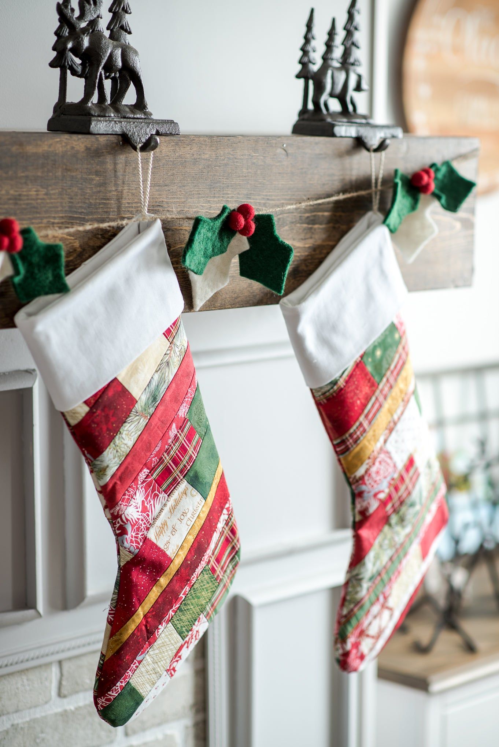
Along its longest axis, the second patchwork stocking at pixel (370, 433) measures 0.446 m.
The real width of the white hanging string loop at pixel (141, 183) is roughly 0.010 m.
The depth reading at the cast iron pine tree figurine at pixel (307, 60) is 1.110 m.
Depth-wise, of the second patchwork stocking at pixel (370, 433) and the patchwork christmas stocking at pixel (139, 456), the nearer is the patchwork christmas stocking.
